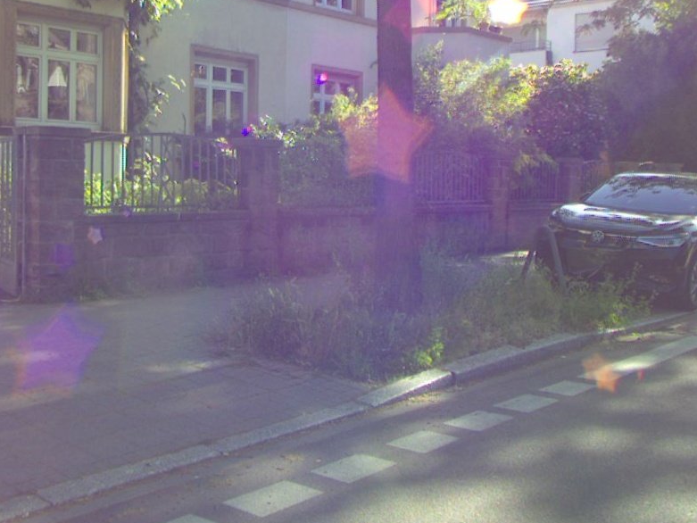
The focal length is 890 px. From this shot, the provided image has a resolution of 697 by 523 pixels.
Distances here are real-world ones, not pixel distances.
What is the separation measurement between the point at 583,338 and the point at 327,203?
16.1 feet

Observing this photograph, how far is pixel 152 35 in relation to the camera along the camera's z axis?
1640 centimetres

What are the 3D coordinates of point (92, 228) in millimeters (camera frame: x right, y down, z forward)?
(-2771, -328, 9322)

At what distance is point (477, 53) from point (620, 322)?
15300mm

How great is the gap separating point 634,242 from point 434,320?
4.49m

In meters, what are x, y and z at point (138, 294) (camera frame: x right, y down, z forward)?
(-2.26, 0.37, 9.42)

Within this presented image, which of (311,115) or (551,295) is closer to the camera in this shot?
(551,295)

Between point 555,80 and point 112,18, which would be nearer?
point 112,18

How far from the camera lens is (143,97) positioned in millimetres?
15832

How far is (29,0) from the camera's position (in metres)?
12.6

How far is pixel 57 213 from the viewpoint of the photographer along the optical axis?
8916 mm

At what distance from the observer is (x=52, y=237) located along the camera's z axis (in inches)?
350

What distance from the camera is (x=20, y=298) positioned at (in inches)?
343

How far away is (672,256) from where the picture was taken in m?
11.5

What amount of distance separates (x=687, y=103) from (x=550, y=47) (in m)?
14.7

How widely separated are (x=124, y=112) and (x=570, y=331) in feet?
28.6

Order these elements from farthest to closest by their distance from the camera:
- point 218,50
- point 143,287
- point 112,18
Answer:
1. point 218,50
2. point 112,18
3. point 143,287

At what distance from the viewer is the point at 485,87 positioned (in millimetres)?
22801

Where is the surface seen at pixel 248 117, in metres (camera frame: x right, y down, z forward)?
(-2.14, -2.98, 18.93)

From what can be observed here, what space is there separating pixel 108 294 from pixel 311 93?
39.7 feet

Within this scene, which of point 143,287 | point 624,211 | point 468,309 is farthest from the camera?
point 624,211

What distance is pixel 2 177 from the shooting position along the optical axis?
942cm

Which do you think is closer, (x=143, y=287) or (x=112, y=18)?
(x=143, y=287)
